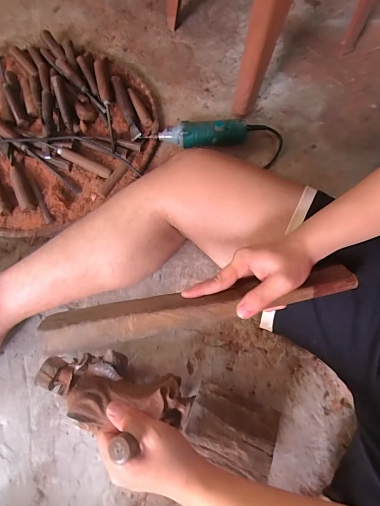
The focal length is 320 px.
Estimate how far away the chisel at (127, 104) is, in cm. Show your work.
Edges: (113, 75), (137, 138)
Physical size ≈ 14.9 cm
Size in the image = √((137 - 113)² + (138 - 75)²) = 67 px
Depth = focal length × physical size / size in the image = 320 × 14.9 / 67 = 71.2 cm
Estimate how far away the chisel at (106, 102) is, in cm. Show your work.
Edges: (97, 56), (115, 150)
Physical size ≈ 21.2 cm
Size in the image = √((115 - 97)² + (150 - 56)²) = 96 px
Depth = focal length × physical size / size in the image = 320 × 21.2 / 96 = 70.7 cm
